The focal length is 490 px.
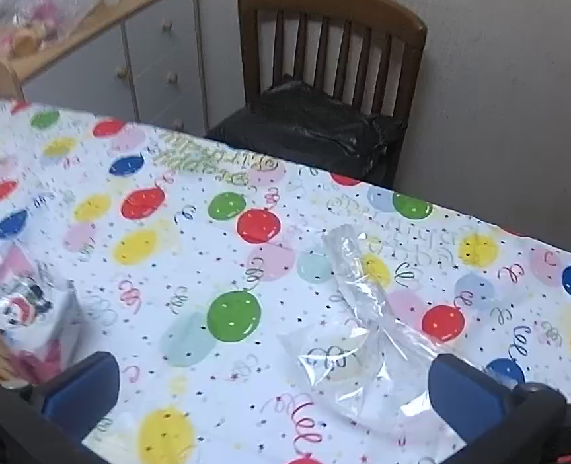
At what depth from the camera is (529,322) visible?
0.389 meters

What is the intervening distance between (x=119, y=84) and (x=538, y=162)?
3.206ft

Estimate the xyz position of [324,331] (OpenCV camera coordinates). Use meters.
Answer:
(0.031, 0.079, 0.385)

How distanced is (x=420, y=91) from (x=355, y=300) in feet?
2.804

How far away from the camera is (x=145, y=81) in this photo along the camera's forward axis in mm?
1013

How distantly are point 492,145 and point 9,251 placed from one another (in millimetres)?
1061

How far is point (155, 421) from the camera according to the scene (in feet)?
1.067

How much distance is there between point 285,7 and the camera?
1.031m

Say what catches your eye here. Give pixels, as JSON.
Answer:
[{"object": "clear plastic bag", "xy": [363, 327]}]

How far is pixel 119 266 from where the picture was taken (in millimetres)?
431

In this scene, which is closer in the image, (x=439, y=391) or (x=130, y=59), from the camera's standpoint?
(x=439, y=391)

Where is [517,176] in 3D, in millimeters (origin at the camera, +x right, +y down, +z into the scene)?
(581, -141, 1135)

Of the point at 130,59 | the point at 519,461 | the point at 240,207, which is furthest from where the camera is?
the point at 130,59

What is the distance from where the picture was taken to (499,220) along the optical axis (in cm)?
124.0

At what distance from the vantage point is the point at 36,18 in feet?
2.397

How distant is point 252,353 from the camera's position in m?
0.370

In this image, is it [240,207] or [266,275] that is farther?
[240,207]

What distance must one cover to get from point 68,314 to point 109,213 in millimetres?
167
